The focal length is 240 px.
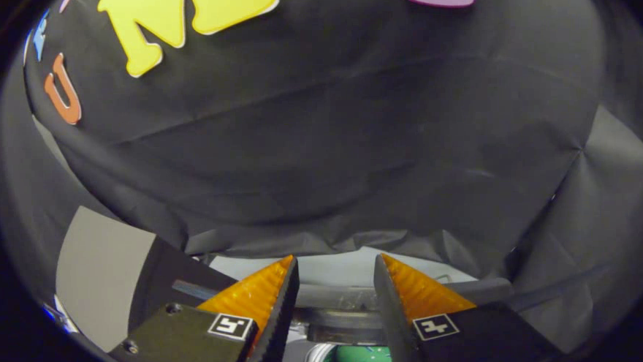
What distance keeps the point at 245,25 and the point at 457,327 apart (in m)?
0.436

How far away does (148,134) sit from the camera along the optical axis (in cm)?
50.1

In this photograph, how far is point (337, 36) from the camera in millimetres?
302

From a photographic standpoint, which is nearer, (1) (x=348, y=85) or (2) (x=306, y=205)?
(1) (x=348, y=85)

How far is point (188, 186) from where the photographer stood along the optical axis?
70.6 cm

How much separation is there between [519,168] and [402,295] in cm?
54.9

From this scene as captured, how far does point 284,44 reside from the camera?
31.3cm

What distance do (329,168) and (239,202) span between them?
0.369 m

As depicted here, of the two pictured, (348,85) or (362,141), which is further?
(362,141)

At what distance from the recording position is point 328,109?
444 millimetres

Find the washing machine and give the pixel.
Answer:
(335,322)

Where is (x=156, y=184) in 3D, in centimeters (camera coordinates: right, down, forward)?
(-61.7, 2.6, 71.6)

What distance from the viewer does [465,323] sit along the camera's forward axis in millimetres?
61

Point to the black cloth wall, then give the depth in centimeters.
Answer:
[335, 120], 47.1 centimeters

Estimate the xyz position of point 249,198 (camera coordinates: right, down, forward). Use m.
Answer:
(-0.238, 0.068, 0.752)

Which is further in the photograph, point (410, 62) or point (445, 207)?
point (445, 207)

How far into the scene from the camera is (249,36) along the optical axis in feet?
0.963

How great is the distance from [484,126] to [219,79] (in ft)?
1.861

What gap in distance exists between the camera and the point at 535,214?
42.5 centimetres
